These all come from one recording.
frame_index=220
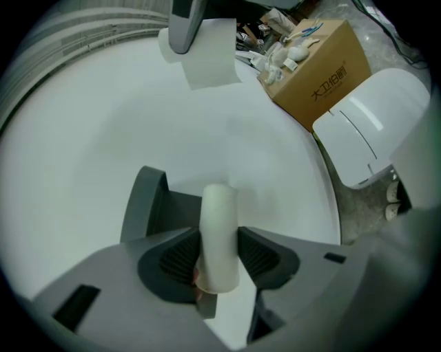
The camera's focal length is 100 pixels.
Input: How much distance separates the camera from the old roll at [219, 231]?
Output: 3.7 inches
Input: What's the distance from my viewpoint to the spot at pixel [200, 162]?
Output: 8.8 inches
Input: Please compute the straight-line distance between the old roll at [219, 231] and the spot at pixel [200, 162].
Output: 6.3 inches
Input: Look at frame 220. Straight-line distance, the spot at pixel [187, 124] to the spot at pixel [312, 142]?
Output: 35.3 inches
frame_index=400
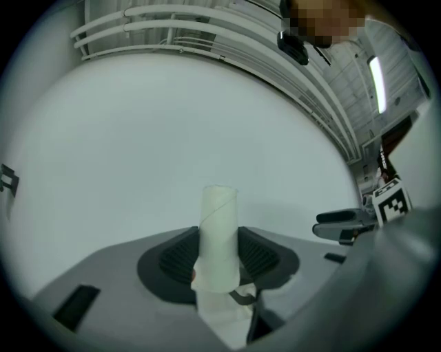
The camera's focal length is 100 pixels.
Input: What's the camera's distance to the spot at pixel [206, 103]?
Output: 16.2 inches
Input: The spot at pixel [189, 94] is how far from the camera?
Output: 15.9 inches
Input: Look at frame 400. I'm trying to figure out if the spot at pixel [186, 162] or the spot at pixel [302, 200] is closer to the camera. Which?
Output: the spot at pixel [186, 162]
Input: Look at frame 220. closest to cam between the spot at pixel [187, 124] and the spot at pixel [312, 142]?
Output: the spot at pixel [187, 124]
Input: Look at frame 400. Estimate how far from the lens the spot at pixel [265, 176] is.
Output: 14.1 inches
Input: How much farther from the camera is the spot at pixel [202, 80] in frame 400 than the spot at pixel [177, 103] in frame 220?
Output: 9.3 inches
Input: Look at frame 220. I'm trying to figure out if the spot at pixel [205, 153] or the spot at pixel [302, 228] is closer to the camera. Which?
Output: the spot at pixel [205, 153]
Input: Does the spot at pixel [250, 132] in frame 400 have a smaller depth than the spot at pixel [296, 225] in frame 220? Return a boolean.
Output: false
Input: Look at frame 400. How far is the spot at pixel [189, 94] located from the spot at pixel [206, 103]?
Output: 4.0 inches
